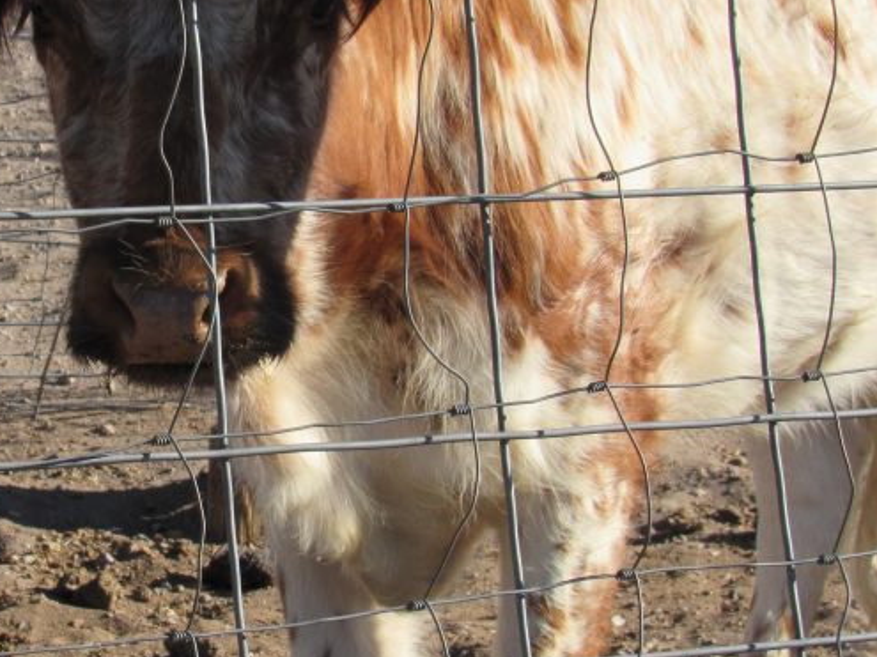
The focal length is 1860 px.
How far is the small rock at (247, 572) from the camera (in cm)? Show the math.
Endpoints: (201, 580), (270, 574)
Physical size ~ 20.7 cm
Apparent size = sqrt((270 - 201)**2 + (580 - 574)**2) = 69 px
Depth = focal length * physical size / apparent size = 1860 * 20.7 / 69 = 558.0 cm
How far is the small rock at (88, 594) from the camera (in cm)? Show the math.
Endpoints: (51, 588), (119, 596)
Physical size ~ 19.5 cm
Apparent size = sqrt((119 - 51)**2 + (596 - 588)**2) = 68 px
Depth = focal length * physical size / apparent size = 1860 * 19.5 / 68 = 533.4 cm
